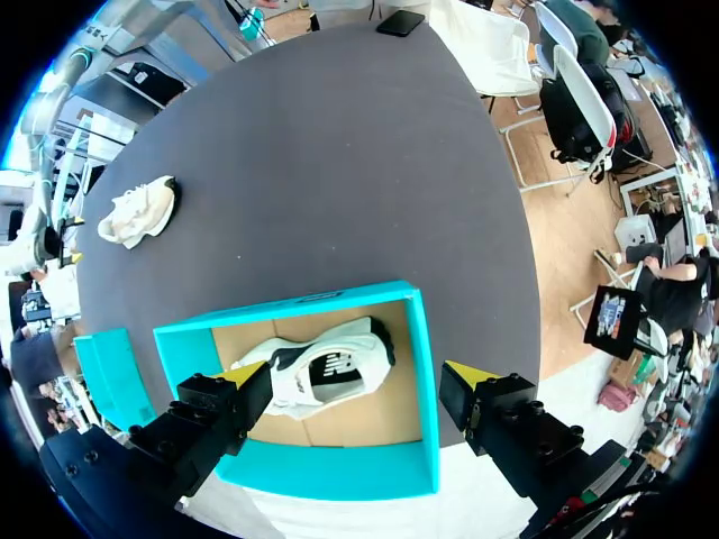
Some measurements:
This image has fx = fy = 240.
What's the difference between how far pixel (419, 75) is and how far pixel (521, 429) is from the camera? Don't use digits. Two hundred eighty-five millimetres.
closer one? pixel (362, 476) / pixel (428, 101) Pixel (362, 476).
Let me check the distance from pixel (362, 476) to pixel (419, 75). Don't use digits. Seven hundred twenty millimetres.
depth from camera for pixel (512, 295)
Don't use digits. Three hundred twenty-eight millimetres.
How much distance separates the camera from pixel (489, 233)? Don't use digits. Three hundred thirty millimetres.
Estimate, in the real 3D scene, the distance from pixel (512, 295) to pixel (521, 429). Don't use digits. Three hundred fifty millimetres.
